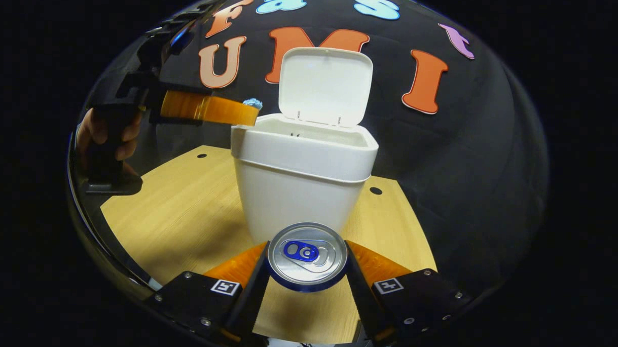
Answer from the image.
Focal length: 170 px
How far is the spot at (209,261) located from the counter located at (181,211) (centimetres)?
Approximately 21.9 centimetres
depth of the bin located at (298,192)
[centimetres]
Approximately 21.7 centimetres
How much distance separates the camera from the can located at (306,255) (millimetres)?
Approximately 111 millimetres
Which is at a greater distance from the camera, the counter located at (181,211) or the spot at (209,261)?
The counter located at (181,211)
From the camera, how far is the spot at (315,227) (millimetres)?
Approximately 128 millimetres
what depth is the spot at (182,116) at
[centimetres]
Approximately 7.8 centimetres
